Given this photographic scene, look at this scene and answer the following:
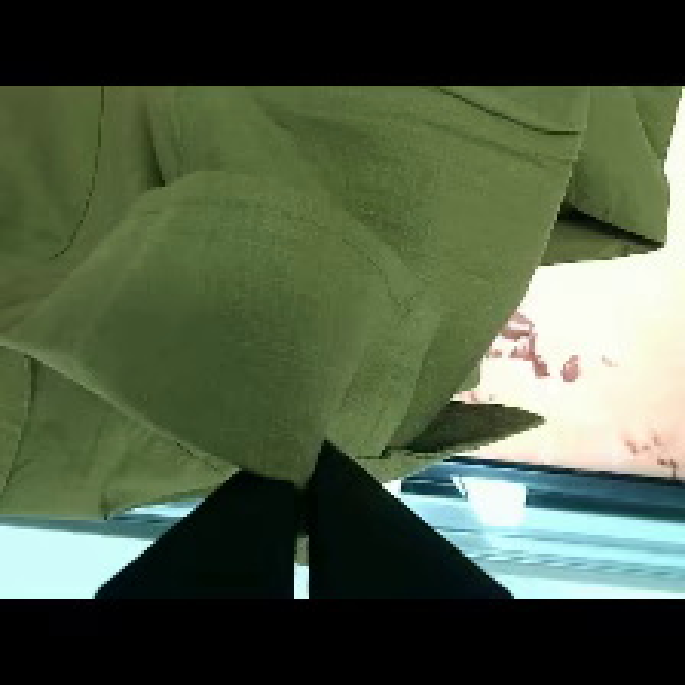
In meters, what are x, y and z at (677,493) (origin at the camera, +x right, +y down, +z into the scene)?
(0.225, 0.068, 0.418)

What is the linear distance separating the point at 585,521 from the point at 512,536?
44 millimetres

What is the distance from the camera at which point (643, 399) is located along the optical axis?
0.40 meters

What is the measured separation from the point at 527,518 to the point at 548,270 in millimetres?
153

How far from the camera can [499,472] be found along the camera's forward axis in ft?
1.37

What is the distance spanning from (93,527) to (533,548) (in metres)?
0.28

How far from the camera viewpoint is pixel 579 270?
37.3 centimetres

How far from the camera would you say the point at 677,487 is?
0.42 meters

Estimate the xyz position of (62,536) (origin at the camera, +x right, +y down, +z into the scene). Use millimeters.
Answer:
(-148, 100, 444)

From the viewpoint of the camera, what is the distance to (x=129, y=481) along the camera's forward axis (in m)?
0.40

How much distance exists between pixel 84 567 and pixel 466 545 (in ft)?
0.80

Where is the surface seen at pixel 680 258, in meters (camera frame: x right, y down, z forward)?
(0.200, -0.063, 0.368)

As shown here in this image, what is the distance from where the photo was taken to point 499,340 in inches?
15.33

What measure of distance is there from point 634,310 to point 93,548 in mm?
350

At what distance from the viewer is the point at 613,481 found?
1.368ft

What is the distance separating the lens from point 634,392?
0.40 meters

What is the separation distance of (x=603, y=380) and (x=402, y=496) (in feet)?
0.44

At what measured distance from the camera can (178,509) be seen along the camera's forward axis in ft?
1.41
